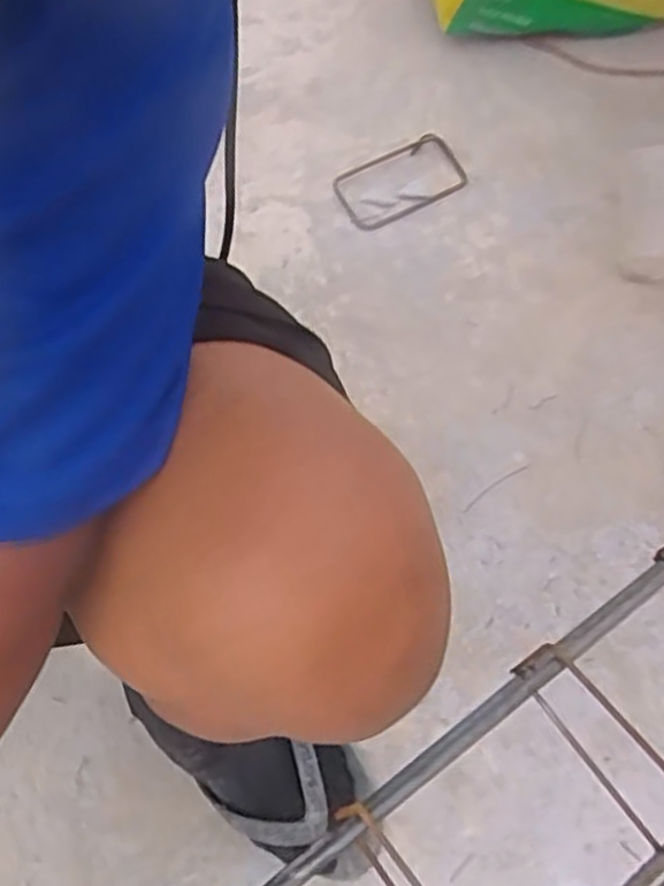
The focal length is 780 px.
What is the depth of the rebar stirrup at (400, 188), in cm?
97.8
